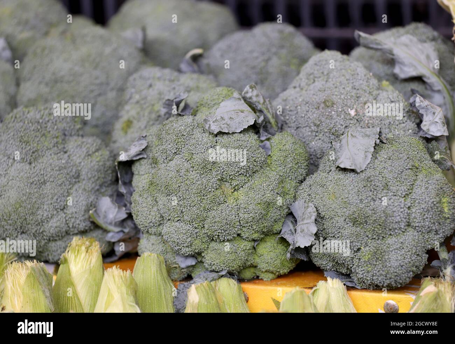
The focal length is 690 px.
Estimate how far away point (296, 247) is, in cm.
64.0
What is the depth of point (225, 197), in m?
0.652
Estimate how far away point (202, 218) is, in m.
0.653
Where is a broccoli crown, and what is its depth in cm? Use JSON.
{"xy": [217, 190], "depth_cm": 65.3}
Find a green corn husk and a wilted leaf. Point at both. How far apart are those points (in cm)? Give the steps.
Green corn husk: at (78, 277), depth ≈ 63.0 cm
Wilted leaf: at (231, 116), depth ≈ 66.5 cm
Difference in the image plane ≈ 20.4 cm
Depth difference = 66.5 - 63.0 = 3.5 cm
Distance = sqrt(difference in the image plane^2 + depth difference^2) = sqrt(20.4^2 + 3.5^2) = 20.7 cm
